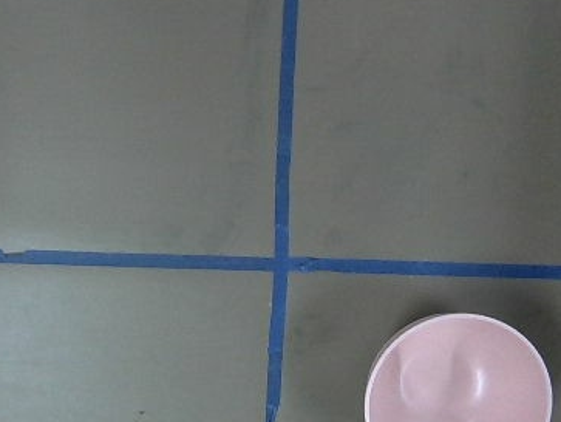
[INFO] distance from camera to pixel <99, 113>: 47.8 centimetres
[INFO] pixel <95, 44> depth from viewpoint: 47.5 centimetres
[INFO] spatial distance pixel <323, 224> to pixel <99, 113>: 16.7 centimetres
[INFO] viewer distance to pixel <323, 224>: 49.2 centimetres
